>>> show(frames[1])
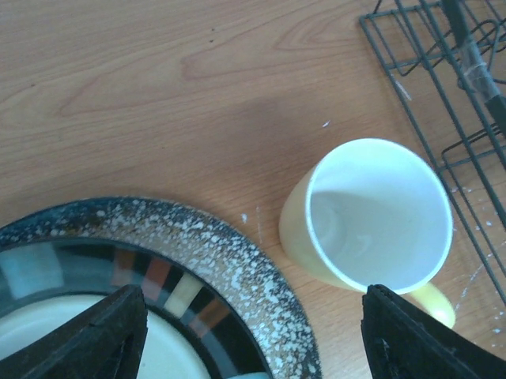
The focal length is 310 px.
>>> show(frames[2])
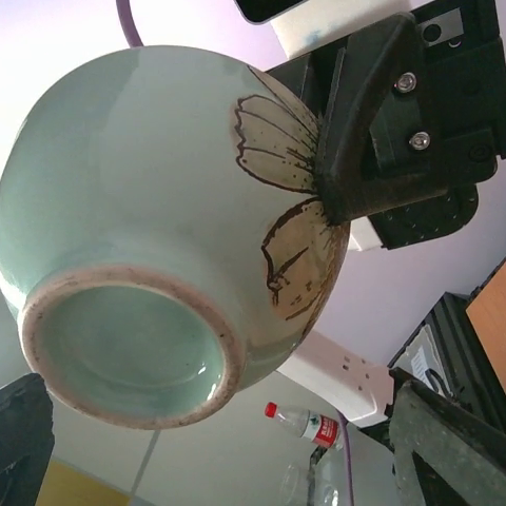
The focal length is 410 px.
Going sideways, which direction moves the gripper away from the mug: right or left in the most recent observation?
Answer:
right
